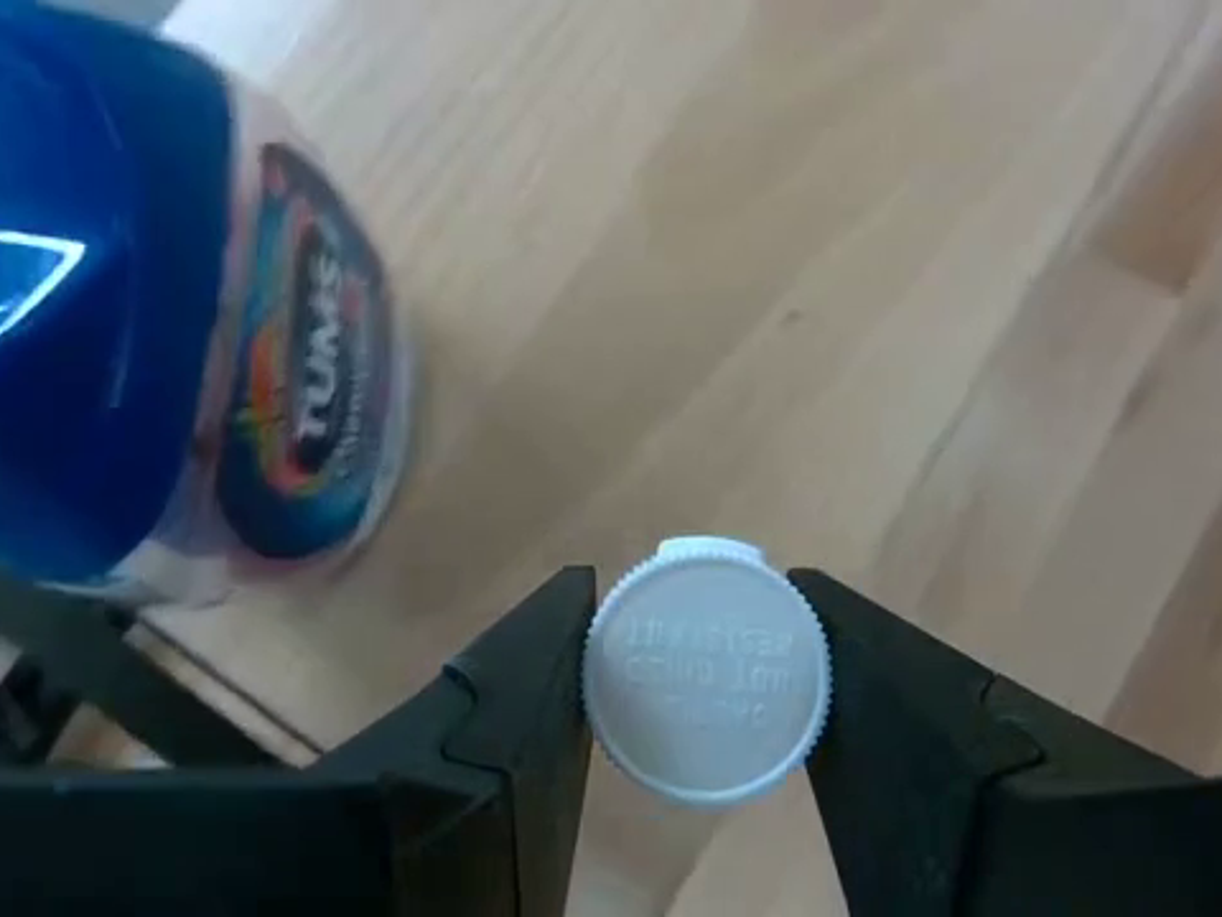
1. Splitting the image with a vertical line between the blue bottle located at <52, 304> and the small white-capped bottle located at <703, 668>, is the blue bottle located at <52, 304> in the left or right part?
left
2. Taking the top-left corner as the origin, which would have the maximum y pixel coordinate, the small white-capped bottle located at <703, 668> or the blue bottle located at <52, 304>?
the small white-capped bottle
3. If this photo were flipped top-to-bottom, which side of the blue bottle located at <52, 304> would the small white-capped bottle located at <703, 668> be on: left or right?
right
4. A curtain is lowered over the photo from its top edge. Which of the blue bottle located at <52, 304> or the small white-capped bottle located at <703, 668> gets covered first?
the blue bottle
